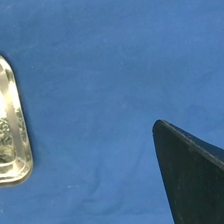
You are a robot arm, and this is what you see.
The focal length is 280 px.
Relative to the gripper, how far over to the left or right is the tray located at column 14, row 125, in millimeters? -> 69 to the left
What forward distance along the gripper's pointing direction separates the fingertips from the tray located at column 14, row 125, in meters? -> 0.088
